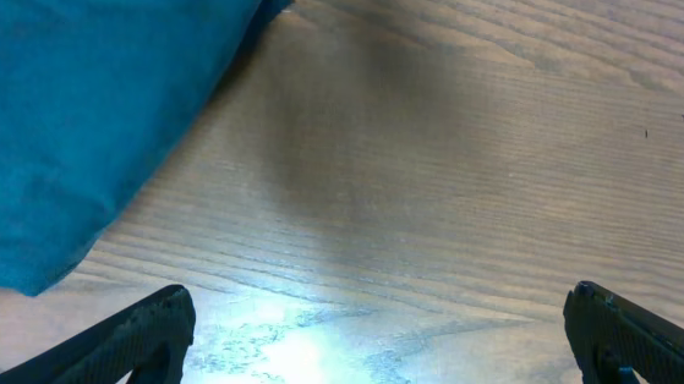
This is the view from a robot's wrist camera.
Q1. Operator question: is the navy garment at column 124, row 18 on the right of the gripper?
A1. No.

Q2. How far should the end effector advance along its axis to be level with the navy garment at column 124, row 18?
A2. Approximately 12.0 centimeters.

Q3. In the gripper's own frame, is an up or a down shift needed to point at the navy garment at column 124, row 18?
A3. Up.

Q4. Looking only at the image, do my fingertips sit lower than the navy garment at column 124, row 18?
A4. Yes.

